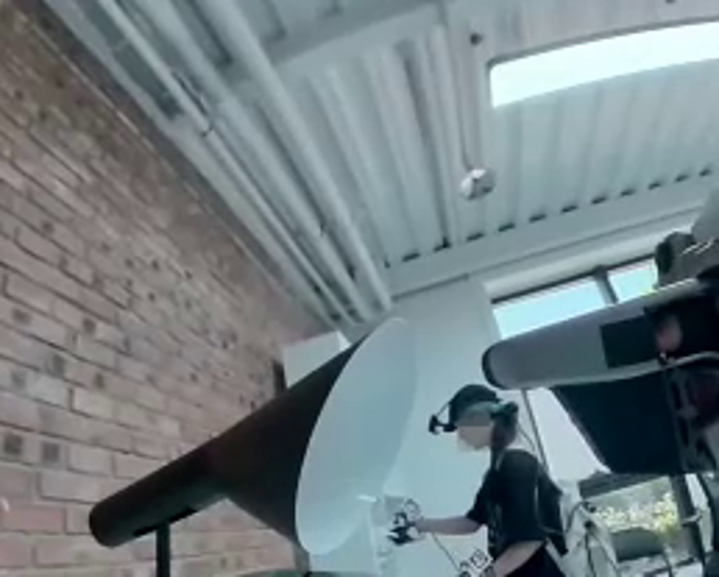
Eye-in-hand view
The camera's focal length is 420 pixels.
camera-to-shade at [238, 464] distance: 0.23 m
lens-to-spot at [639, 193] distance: 2.94 m
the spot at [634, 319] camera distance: 0.16 m
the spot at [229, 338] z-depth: 1.43 m
